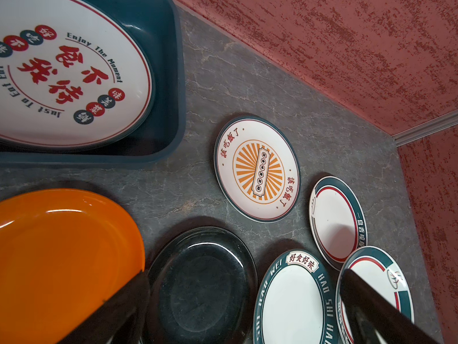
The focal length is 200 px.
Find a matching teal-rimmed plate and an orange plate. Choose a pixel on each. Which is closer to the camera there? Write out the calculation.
Matching teal-rimmed plate: at (255, 158), depth ≈ 35.3 cm
Orange plate: at (57, 251), depth ≈ 18.9 cm
Comparison: 18.9 < 35.3
Answer: orange plate
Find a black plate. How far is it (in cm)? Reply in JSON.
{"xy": [203, 281], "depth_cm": 25.3}
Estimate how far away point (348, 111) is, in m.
0.60
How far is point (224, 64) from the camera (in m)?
0.39
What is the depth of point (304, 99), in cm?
49.9
